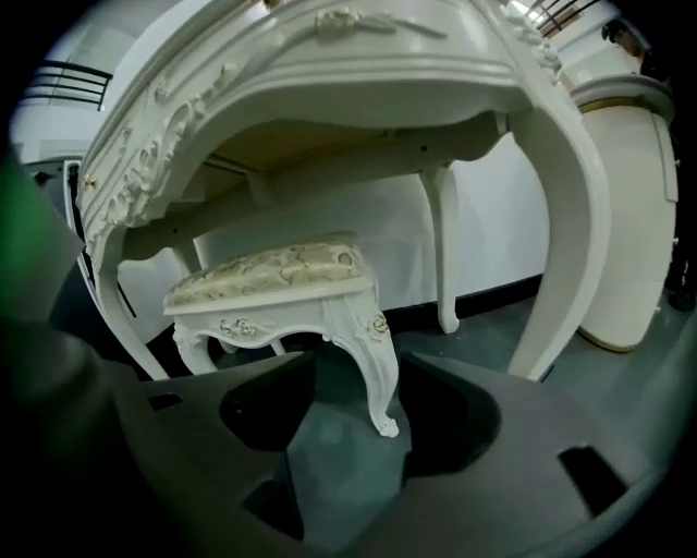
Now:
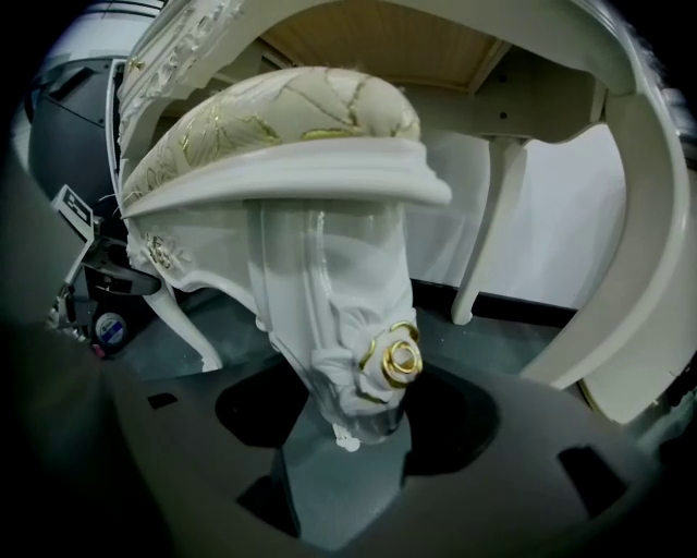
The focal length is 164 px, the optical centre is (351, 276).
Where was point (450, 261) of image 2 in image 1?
[421, 281]
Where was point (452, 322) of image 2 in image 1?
[444, 332]
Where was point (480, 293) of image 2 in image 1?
[457, 298]
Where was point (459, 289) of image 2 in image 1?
[437, 302]
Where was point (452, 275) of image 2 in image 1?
[427, 292]
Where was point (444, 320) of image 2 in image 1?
[437, 334]
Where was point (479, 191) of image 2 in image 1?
[424, 215]
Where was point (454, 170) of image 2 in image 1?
[397, 206]
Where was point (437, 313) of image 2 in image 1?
[428, 330]
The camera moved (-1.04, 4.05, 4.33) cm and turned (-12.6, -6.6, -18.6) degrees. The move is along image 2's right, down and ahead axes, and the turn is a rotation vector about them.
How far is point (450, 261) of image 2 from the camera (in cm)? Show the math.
In image 1: (421, 281)
Lens distortion: too large to triangulate
Depth ≈ 47.7 cm
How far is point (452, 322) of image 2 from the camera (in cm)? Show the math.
In image 1: (444, 332)
Lens distortion: too large to triangulate
Depth ≈ 50.6 cm
